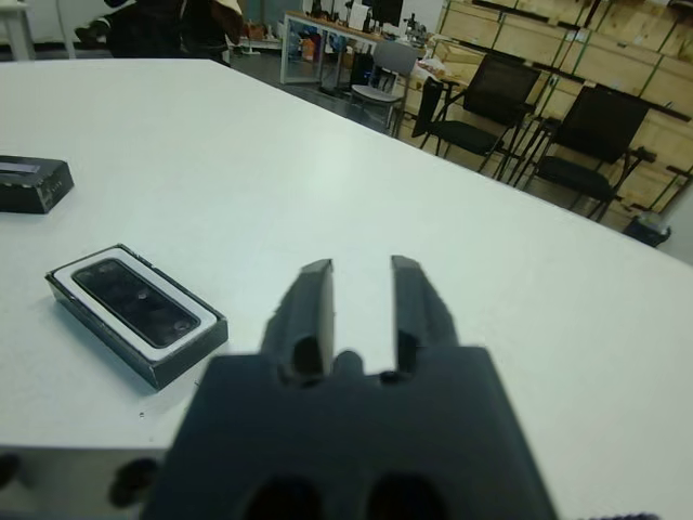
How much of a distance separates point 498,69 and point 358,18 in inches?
57.73

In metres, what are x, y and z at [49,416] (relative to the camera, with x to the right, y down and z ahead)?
(-0.155, 0.070, 0.157)

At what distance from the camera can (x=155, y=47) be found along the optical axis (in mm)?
1666

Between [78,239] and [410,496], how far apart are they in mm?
317

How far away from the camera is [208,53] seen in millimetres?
1859

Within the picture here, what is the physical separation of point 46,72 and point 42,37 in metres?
2.82

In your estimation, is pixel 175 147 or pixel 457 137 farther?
pixel 457 137

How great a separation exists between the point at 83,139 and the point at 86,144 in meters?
0.02

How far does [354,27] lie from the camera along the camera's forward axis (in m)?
2.83

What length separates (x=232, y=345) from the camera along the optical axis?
211 mm

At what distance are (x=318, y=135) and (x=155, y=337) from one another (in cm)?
46.6

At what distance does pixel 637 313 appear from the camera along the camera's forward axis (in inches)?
13.39

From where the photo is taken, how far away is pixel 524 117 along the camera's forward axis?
2.15 metres

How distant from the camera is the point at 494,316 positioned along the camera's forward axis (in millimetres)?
288

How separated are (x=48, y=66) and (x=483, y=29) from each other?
100.36 inches

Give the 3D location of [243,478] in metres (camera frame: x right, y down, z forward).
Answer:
(-0.016, 0.028, 0.044)

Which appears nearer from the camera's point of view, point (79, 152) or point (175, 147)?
point (79, 152)

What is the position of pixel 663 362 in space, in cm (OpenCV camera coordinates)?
(28.2, 7.8, 29.0)

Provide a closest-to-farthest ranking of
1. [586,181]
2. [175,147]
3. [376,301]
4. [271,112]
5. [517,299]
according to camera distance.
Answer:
1. [376,301]
2. [517,299]
3. [175,147]
4. [271,112]
5. [586,181]

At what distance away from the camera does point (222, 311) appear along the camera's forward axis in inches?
9.06

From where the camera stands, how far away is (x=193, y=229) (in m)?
0.29

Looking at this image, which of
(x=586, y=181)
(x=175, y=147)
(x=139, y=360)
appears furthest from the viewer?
(x=586, y=181)

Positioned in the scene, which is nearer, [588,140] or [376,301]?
[376,301]
